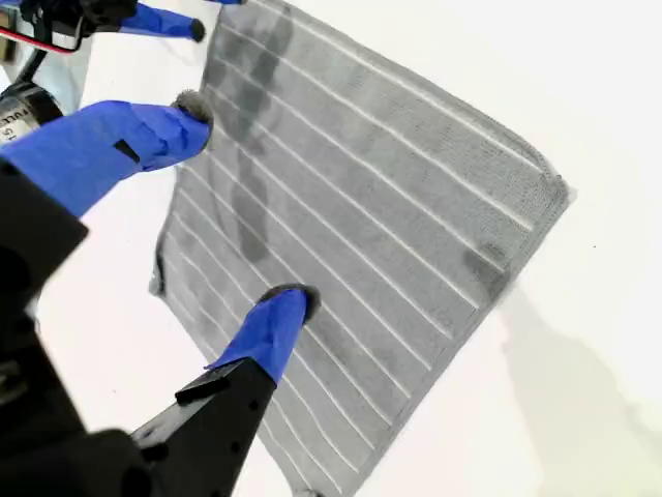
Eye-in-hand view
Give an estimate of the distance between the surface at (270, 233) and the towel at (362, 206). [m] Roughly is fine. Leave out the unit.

0.10

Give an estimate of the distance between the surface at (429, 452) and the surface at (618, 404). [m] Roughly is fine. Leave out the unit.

0.11

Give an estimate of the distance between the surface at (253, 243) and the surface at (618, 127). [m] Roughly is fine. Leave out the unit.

0.27

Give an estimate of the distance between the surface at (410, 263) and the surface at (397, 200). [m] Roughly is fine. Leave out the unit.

0.04

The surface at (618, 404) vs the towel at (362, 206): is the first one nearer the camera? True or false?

True

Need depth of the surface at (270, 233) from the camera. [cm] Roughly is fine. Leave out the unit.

37

